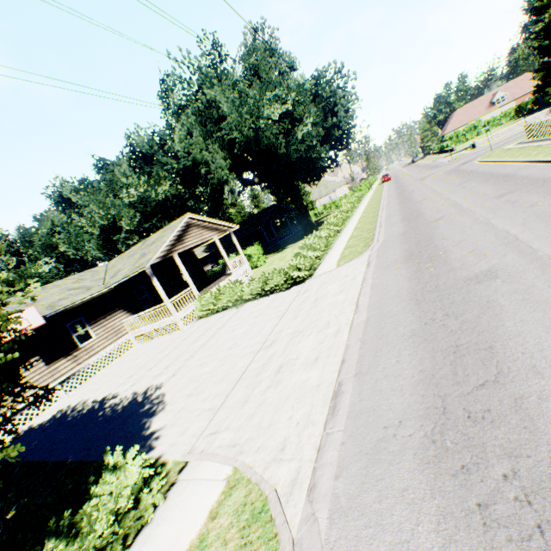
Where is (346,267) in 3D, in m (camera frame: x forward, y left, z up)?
(13.36, -3.44, 0.40)

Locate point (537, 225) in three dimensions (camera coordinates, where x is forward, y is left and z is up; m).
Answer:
(8.26, -7.86, 1.51)

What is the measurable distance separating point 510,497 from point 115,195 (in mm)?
58264

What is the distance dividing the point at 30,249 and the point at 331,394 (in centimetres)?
7392

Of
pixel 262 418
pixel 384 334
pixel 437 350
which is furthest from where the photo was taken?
pixel 384 334

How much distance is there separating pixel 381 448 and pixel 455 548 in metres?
1.33

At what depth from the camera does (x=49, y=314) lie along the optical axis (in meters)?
14.7

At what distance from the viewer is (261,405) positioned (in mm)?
6258

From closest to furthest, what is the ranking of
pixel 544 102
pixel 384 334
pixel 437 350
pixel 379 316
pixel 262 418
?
pixel 437 350 < pixel 262 418 < pixel 384 334 < pixel 379 316 < pixel 544 102

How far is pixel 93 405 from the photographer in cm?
1201

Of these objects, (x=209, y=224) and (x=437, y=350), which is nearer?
(x=437, y=350)

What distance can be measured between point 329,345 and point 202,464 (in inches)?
154

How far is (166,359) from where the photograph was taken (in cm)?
1327

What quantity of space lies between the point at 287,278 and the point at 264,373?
310 inches

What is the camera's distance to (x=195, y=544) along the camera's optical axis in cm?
388

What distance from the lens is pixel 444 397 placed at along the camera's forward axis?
4312 millimetres

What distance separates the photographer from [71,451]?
8734 millimetres

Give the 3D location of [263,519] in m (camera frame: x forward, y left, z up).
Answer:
(3.76, 0.16, -3.33)

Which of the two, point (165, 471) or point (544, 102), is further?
point (544, 102)

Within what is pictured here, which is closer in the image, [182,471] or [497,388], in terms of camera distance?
[497,388]

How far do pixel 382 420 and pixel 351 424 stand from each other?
52cm

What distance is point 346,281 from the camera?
11422 millimetres

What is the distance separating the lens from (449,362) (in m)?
4.91
